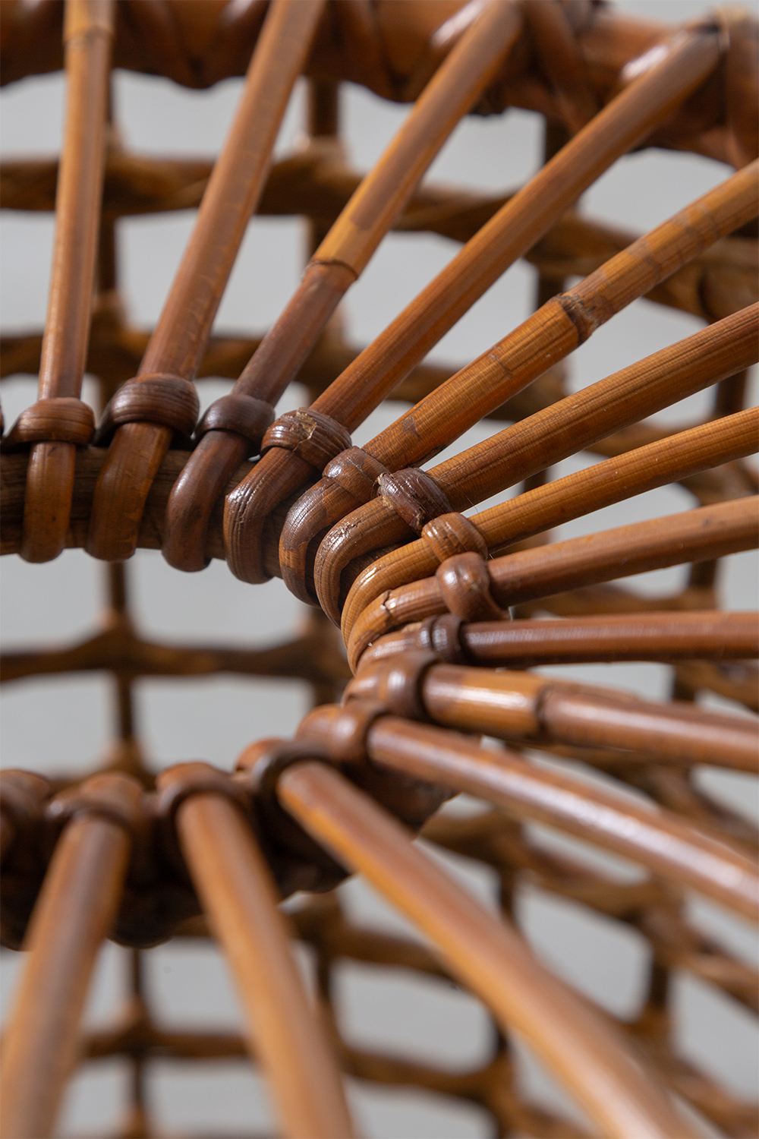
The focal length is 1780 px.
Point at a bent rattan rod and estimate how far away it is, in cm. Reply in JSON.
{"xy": [451, 298], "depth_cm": 28.8}
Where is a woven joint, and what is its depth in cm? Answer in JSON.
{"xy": [152, 405], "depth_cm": 27.7}
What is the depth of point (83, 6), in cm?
32.4
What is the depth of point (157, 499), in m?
0.28
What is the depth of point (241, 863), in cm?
22.1
